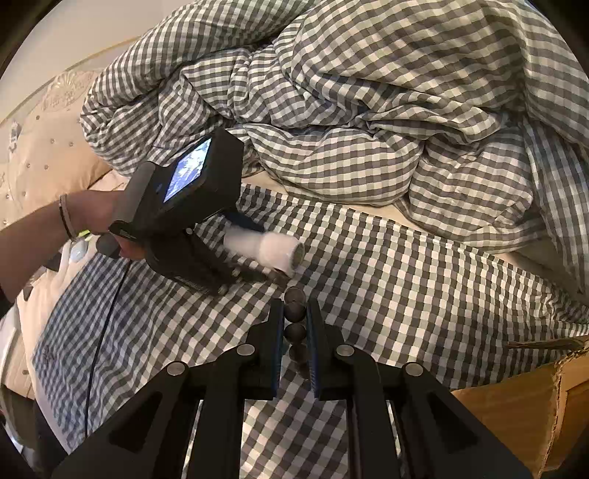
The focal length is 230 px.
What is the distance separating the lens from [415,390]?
0.165 feet

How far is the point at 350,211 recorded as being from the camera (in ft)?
0.99

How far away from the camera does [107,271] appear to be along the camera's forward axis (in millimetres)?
285

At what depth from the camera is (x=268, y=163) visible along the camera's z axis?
1.044 ft

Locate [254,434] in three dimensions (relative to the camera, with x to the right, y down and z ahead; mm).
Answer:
(-36, 168, 151)

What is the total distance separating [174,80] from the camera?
28.7cm

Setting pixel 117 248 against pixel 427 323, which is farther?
pixel 427 323

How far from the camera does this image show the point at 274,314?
10.9 cm

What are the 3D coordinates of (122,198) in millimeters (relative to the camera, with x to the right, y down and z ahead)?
(-153, -44, 157)

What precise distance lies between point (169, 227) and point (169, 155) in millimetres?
329

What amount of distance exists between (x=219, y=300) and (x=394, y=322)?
192mm

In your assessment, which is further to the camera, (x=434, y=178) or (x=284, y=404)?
(x=434, y=178)

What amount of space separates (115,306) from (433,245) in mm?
443

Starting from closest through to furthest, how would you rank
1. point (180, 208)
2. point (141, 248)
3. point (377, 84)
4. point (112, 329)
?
point (180, 208) → point (141, 248) → point (377, 84) → point (112, 329)

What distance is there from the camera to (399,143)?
0.778ft

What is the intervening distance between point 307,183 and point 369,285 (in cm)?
16.1

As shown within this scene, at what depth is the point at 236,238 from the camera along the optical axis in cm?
26.4
